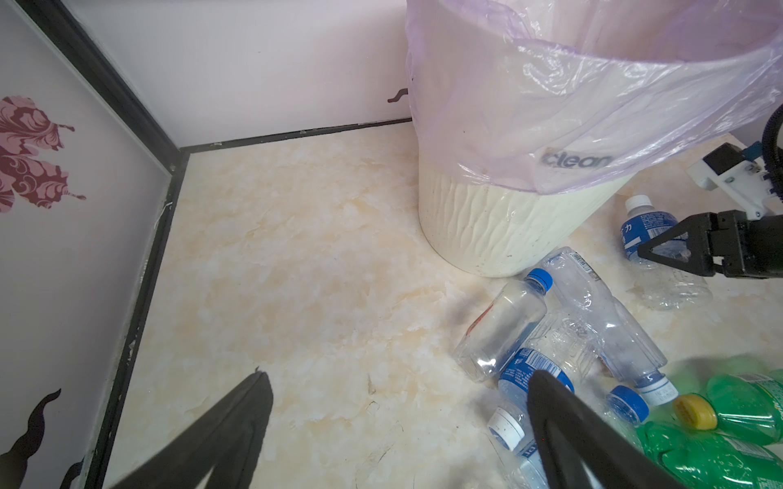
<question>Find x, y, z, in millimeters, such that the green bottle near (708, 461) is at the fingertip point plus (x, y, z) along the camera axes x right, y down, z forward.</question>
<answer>(289, 148, 160)</answer>
